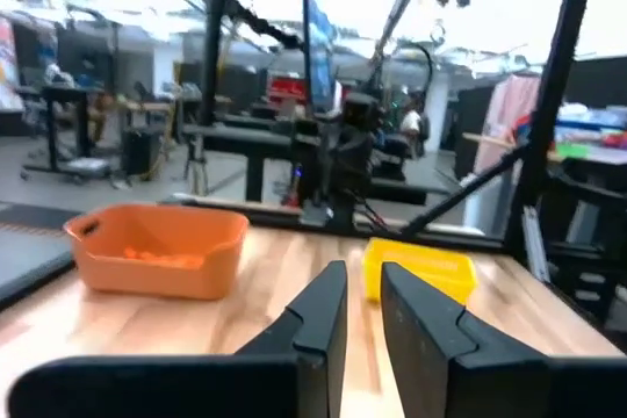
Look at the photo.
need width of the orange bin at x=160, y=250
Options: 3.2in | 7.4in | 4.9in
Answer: 7.4in
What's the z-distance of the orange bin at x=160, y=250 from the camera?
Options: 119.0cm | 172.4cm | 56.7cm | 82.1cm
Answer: 56.7cm
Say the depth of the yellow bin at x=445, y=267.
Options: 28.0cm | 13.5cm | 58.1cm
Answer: 58.1cm
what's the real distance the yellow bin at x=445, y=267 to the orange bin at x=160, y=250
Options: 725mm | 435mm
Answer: 435mm
